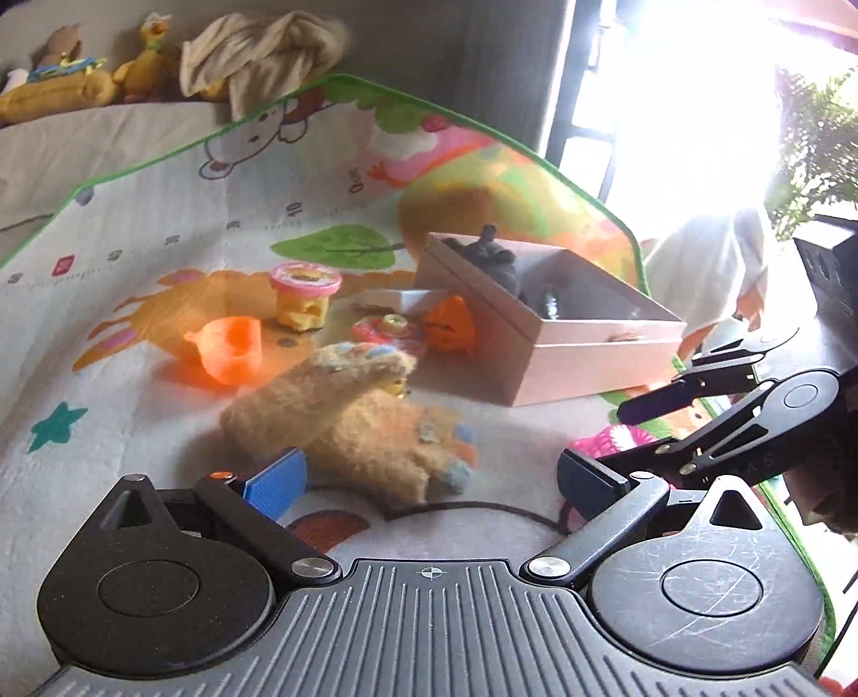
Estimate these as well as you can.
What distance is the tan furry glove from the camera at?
7.5in
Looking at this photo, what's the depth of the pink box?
10.2in
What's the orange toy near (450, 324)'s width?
1.6in
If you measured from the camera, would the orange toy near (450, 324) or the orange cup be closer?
the orange cup
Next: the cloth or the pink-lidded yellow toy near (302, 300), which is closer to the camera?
the pink-lidded yellow toy
